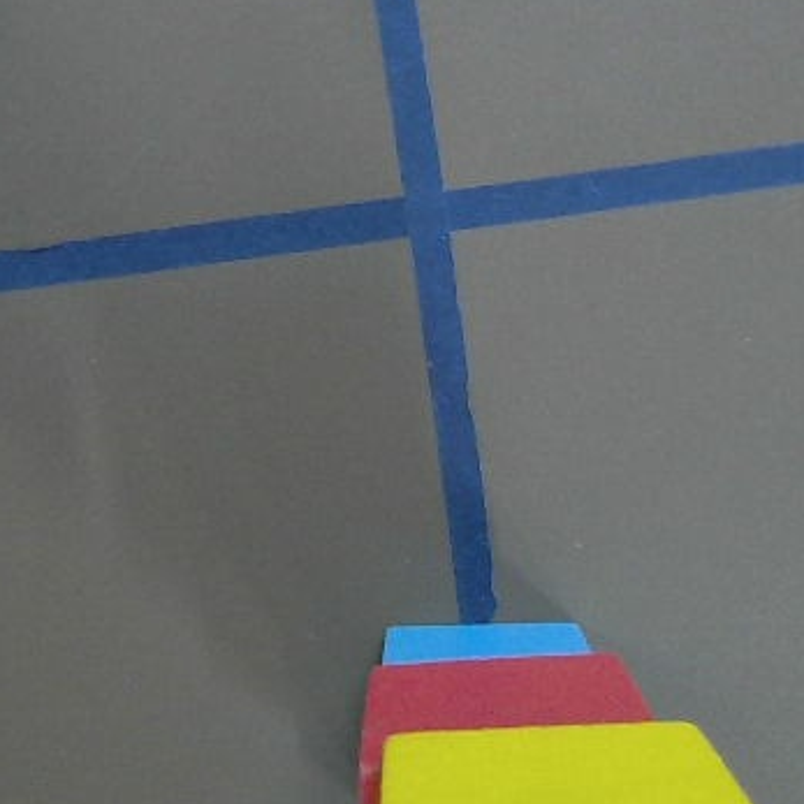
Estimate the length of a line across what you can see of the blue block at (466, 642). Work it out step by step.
Real size ≈ 4.8 cm
Edges: (385, 645), (586, 640)
Apparent size = √((586 - 385)² + (645 - 640)²) = 201 px
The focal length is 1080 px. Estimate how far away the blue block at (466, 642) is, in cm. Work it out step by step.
Depth = focal length · real size / apparent size = 1080 · 4.8 / 201 = 25.8 cm
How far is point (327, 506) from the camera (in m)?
0.264
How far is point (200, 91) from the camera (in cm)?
25.9
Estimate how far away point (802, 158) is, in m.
0.263
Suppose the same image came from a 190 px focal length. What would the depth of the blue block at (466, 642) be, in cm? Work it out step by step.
Depth = focal length · real size / apparent size = 190 · 4.8 / 201 = 4.5 cm
